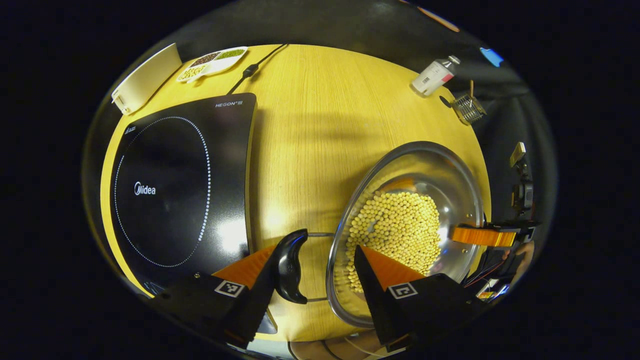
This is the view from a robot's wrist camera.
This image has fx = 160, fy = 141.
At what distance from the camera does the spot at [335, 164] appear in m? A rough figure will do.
About 0.20 m.
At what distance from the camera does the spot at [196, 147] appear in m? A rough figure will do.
About 0.13 m.
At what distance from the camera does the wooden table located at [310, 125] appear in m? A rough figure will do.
About 0.21 m.
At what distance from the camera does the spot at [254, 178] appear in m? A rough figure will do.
About 0.18 m.
